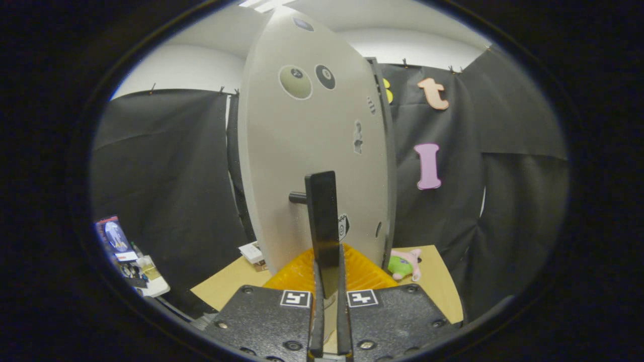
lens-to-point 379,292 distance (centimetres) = 5.6
